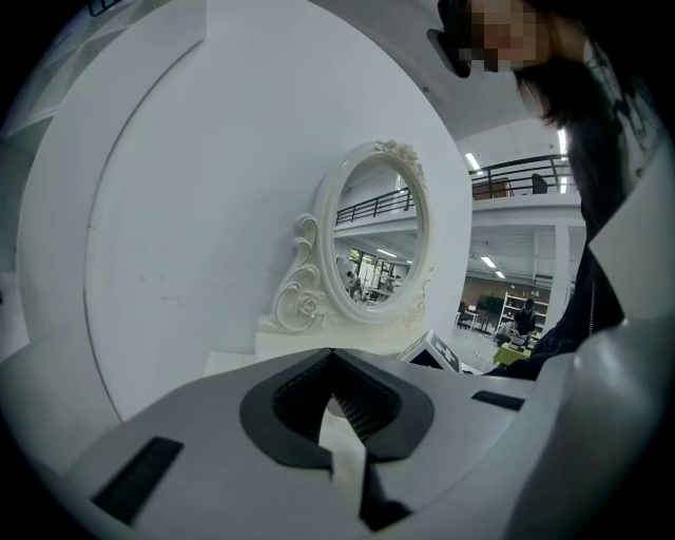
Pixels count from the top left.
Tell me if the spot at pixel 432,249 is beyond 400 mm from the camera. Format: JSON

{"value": true}

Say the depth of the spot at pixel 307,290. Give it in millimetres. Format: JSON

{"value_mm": 418}

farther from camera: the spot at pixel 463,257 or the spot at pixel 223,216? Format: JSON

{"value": "spot at pixel 463,257"}

